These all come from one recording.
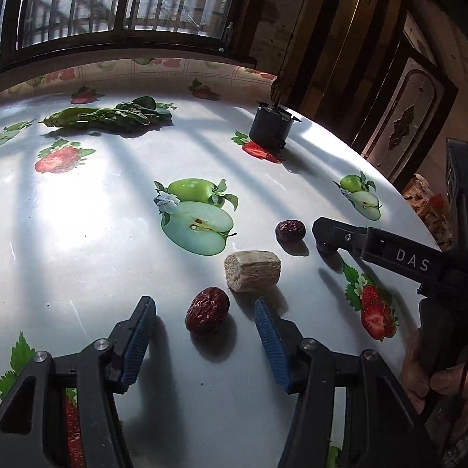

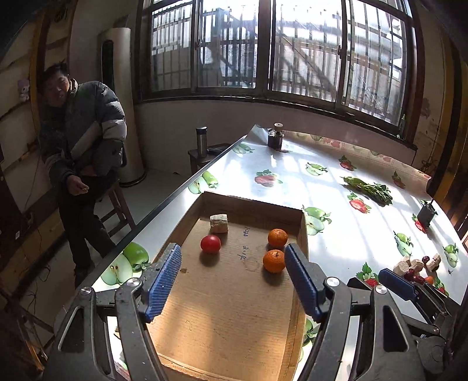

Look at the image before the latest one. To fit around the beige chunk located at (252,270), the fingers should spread 37 millimetres.
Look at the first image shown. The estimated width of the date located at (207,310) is 21 millimetres.
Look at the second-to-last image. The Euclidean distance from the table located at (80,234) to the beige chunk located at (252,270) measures 124 millimetres.
